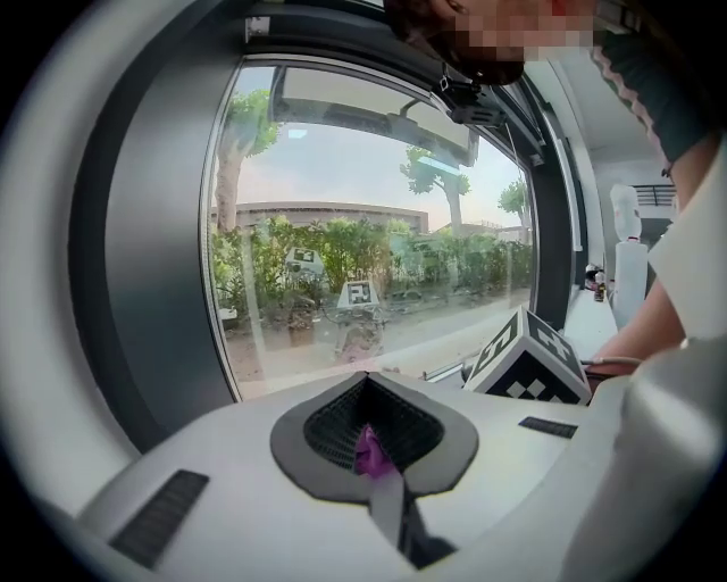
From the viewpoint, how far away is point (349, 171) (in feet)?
1.244

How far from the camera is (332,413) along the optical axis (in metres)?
0.068

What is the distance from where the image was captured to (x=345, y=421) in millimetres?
76

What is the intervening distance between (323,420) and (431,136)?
75.5cm

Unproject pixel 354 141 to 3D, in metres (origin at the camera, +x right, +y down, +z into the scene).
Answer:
(-0.025, -0.399, 0.373)

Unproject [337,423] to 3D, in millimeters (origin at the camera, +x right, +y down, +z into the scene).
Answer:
(-13, 65, 71)

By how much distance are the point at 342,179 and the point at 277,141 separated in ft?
0.608

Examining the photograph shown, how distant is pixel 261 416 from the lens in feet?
0.174

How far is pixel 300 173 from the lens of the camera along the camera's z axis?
1.103 feet

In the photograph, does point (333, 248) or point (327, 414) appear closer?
point (327, 414)

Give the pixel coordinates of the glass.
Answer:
[340, 226]

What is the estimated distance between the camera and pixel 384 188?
0.419 metres

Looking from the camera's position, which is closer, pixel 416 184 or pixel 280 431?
pixel 280 431

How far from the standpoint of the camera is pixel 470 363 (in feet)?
0.442

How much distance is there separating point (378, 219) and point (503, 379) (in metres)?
0.417

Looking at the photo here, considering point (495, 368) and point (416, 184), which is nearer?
point (495, 368)

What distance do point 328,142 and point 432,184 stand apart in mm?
330

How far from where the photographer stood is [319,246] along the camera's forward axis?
372mm
